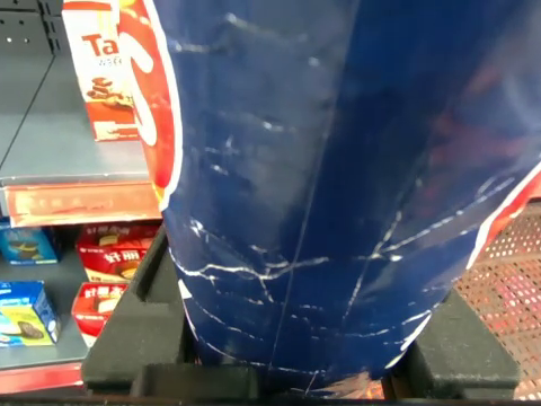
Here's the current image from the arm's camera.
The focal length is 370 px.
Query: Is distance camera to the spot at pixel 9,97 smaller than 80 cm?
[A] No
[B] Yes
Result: B
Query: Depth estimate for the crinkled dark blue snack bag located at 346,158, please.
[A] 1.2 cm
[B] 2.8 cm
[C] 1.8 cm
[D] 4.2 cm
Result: D
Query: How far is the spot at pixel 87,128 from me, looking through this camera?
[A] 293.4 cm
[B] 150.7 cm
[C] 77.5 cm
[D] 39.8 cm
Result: D
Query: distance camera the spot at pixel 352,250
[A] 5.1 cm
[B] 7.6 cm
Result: A
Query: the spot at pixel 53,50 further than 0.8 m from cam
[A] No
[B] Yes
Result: A
